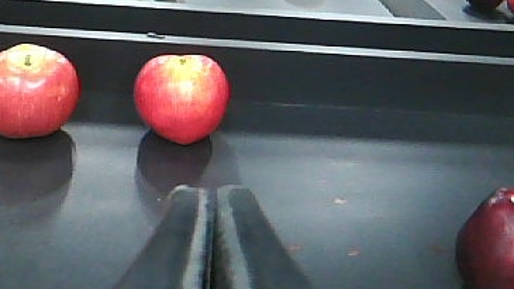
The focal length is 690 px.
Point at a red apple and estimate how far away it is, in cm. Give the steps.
Pixel: (27, 86)
Edges: (28, 44), (28, 137)
Size in the image = 137 − 44 = 93 px
Physical size ≈ 9.6 cm
Depth = focal length × physical size / size in the image = 690 × 9.6 / 93 = 71.2 cm
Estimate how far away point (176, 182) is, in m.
0.668
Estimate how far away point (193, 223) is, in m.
0.100
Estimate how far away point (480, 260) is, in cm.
52.1
